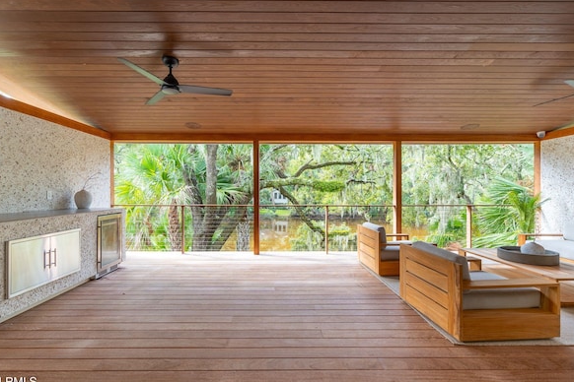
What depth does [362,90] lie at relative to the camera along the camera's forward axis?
11.9 ft

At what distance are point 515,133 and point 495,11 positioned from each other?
372 centimetres

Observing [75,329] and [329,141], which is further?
[329,141]

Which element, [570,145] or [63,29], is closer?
[63,29]

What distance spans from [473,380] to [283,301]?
163cm

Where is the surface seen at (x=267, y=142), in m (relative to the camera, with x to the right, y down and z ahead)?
(-0.37, -0.91, 5.06)

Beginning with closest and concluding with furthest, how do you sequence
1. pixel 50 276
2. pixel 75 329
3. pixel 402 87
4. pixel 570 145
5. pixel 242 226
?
pixel 75 329, pixel 50 276, pixel 402 87, pixel 570 145, pixel 242 226

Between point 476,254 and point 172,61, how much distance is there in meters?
4.18

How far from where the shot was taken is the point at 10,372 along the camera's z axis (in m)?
1.69

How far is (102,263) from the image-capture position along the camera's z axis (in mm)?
3545

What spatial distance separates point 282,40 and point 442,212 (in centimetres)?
620

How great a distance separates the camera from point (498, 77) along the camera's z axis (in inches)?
135

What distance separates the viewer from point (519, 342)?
215cm

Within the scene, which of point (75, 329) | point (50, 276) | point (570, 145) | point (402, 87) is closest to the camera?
point (75, 329)

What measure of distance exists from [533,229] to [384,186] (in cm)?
309

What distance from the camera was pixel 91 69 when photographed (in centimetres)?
306

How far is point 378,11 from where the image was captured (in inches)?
92.3

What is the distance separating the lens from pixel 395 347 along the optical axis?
2068 mm

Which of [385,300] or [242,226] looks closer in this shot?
[385,300]

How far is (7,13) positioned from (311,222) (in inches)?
259

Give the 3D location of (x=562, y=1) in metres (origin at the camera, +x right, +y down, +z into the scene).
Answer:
(2.21, -1.53, 2.30)

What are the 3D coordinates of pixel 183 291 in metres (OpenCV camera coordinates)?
(-1.19, 1.16, 3.09)

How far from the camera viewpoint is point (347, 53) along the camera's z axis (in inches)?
114
